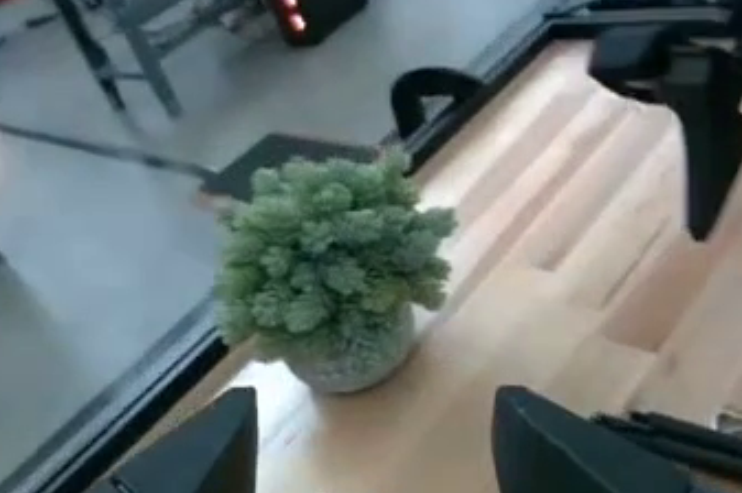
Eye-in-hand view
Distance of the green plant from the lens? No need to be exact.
15 inches.
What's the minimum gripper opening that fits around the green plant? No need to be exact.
5 inches.
